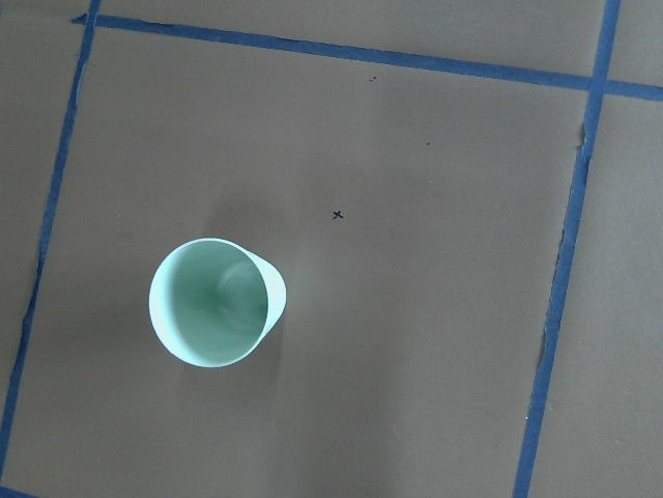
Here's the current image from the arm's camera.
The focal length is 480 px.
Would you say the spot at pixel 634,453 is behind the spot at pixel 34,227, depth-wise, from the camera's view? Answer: Nope.
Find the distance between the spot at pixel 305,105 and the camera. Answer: 36.8 centimeters.
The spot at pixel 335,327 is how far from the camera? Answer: 35.8 centimeters.
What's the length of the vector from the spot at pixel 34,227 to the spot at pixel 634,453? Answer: 48.5 centimeters.
